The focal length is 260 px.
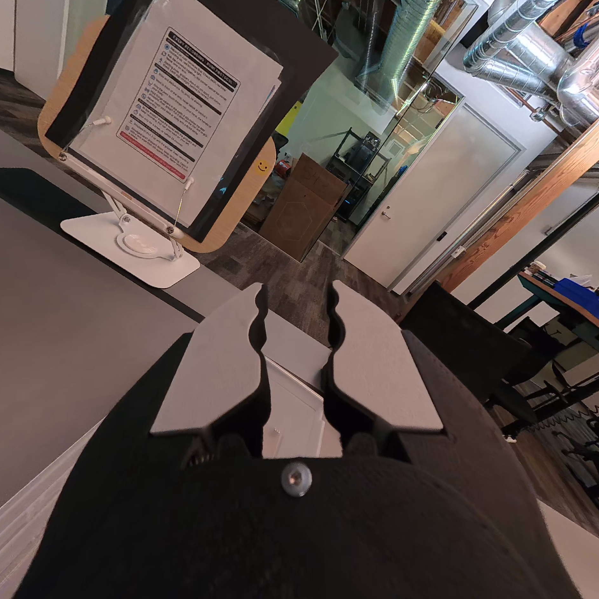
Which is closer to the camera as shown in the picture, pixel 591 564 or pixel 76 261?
pixel 76 261

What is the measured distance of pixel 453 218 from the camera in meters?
3.663

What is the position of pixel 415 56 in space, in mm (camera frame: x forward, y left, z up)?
(4099, -1862, 3850)

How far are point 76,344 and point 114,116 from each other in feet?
1.168

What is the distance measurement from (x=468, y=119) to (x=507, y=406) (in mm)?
3264

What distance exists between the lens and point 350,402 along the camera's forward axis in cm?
6.9

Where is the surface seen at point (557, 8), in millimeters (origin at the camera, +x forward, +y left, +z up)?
(2520, -2536, 2850)

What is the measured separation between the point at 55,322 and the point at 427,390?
0.469 metres

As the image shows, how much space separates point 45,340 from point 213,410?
1.330ft

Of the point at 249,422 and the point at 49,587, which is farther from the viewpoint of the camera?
the point at 249,422

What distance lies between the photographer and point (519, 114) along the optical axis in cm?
299.0

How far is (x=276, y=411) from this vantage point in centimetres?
45.2

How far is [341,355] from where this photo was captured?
8.3cm

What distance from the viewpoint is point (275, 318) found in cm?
65.7

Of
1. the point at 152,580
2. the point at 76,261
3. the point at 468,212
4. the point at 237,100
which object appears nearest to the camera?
the point at 152,580

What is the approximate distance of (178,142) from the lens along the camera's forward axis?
0.416 meters

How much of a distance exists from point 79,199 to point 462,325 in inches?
42.24

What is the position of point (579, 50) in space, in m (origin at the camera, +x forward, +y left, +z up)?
(2.348, -2.564, 2.273)

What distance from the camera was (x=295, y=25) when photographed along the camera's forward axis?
0.455m

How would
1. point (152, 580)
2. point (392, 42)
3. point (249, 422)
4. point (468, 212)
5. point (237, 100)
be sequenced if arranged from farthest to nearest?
point (392, 42) → point (468, 212) → point (237, 100) → point (249, 422) → point (152, 580)

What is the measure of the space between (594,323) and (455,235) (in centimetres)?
248.6

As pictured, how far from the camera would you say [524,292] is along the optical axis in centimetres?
409.1

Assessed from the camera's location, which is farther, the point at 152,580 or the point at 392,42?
the point at 392,42
